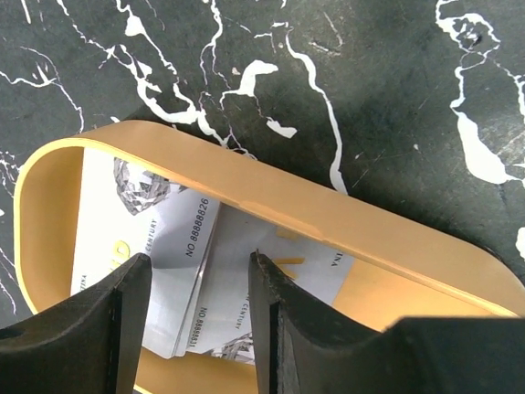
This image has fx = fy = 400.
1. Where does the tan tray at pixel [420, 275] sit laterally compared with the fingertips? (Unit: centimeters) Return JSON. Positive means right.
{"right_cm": 5.9}
